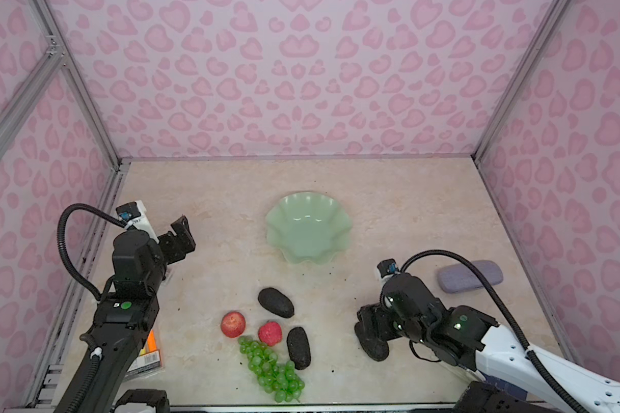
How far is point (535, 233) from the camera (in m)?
1.020
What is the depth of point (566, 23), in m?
0.888
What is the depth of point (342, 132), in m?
1.202
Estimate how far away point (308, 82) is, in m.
1.064
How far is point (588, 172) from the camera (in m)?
0.851
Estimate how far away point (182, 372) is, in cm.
83.1
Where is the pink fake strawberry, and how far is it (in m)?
(270, 333), 0.830 m
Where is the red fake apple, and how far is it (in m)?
(233, 324), 0.846 m
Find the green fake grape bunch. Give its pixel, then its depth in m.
(281, 381), 0.760 m
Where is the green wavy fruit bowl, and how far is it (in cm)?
(305, 226), 105.5 cm
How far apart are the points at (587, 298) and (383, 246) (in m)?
0.452
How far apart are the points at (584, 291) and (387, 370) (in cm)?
48.5
